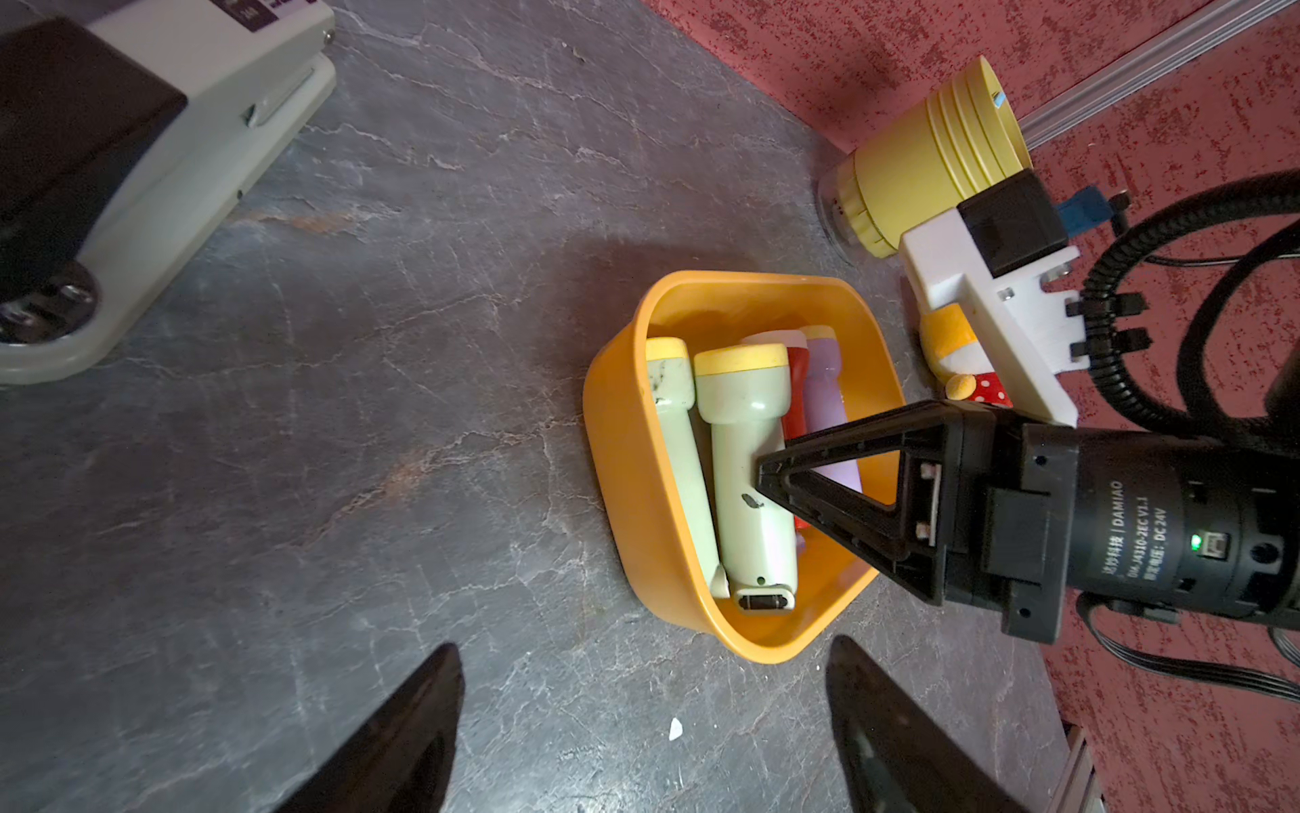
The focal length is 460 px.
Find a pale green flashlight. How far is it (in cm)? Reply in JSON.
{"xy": [745, 450], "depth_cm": 22.6}
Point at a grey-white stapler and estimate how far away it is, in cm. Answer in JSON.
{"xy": [163, 156], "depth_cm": 12.3}
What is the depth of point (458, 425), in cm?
19.5
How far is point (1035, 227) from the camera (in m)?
0.160
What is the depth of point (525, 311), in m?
0.229
